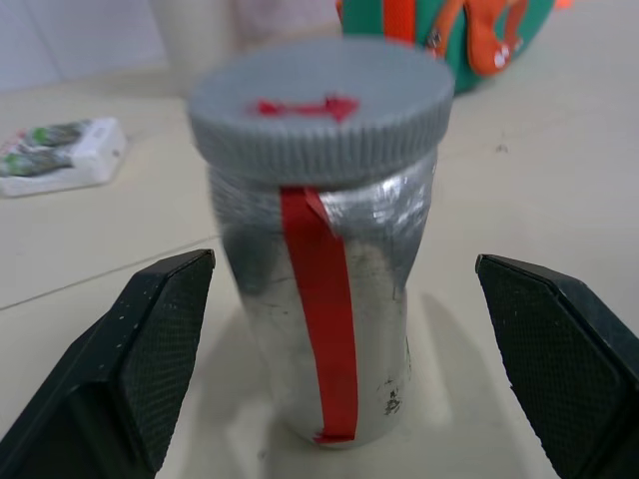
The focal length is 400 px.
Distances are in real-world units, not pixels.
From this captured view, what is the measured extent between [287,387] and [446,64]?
0.284 meters

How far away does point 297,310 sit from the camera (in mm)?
82

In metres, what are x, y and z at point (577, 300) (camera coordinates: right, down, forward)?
(0.046, 0.011, 0.069)

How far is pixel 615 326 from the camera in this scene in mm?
64

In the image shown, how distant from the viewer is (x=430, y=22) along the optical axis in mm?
292

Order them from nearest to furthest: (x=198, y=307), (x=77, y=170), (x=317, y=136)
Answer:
(x=317, y=136)
(x=198, y=307)
(x=77, y=170)

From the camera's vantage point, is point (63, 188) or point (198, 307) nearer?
point (198, 307)

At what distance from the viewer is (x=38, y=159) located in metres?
0.284

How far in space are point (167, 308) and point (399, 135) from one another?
5.1 centimetres

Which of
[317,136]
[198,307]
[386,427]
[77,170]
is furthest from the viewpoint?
[77,170]

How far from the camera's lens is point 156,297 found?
70mm

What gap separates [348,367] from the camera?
95mm

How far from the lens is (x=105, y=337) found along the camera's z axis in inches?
2.46

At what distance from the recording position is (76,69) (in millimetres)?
497

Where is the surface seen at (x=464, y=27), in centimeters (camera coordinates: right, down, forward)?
(10.8, -15.9, 29.0)

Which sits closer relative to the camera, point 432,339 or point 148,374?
point 148,374

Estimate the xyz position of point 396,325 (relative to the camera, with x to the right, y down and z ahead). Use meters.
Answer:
(0.019, 0.021, 0.099)

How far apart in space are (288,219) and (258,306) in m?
0.029

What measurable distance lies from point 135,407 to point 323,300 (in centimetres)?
3.7

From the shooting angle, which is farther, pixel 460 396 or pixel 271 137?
pixel 460 396

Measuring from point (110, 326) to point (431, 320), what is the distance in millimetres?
125

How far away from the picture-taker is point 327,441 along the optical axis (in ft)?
0.395

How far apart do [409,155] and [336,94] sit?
0.017 m
